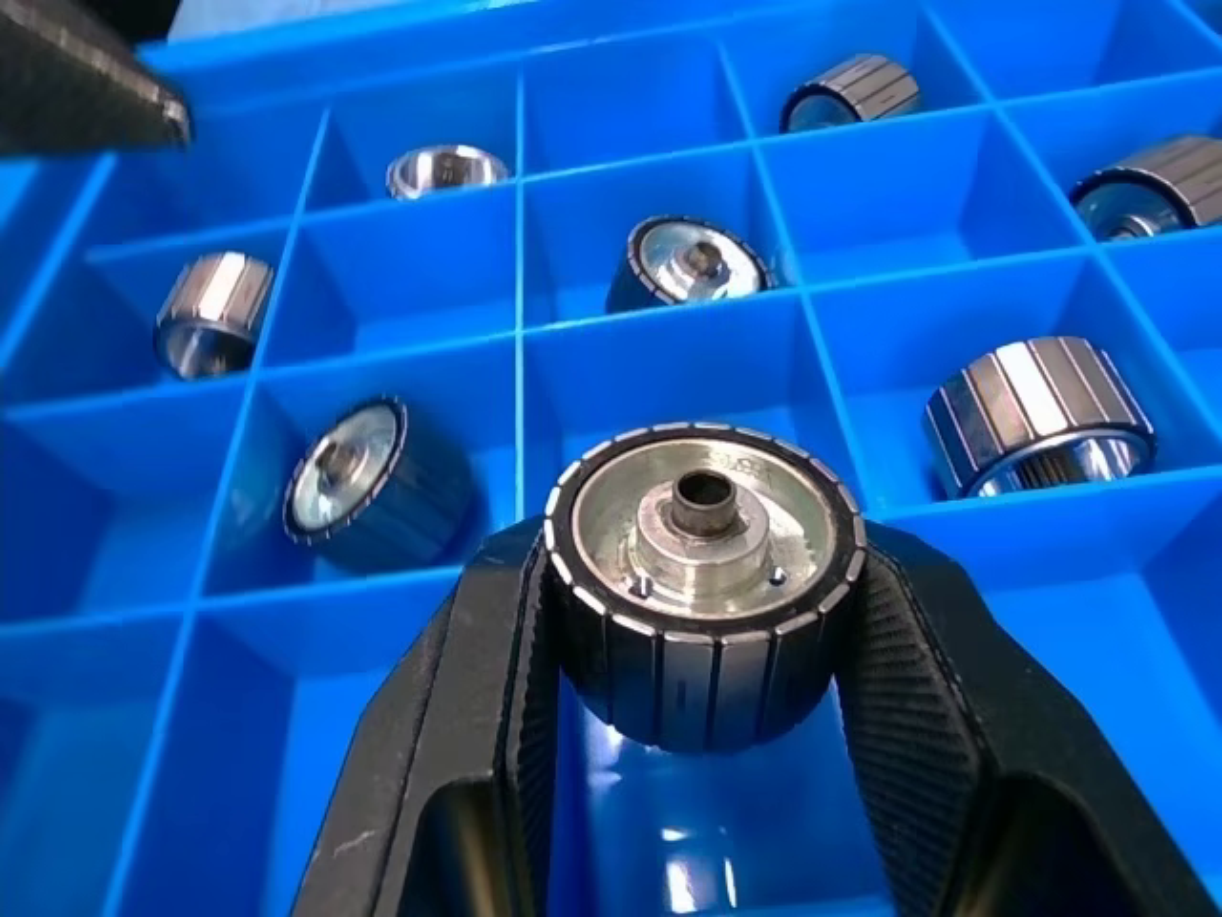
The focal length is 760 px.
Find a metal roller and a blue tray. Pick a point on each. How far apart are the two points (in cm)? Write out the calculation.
Metal roller: pixel (707, 545), depth ≈ 7.8 cm
Blue tray: pixel (193, 667), depth ≈ 11.2 cm
Offset across the image ≈ 7.5 cm
Depth offset = 11.2 − 7.8 = 3.4 cm
Distance = √(offset across the image² + depth offset²) = √(7.5² + 3.4²) = 8.2 cm
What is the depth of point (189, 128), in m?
0.090
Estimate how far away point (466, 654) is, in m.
0.067
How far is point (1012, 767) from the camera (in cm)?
5.7
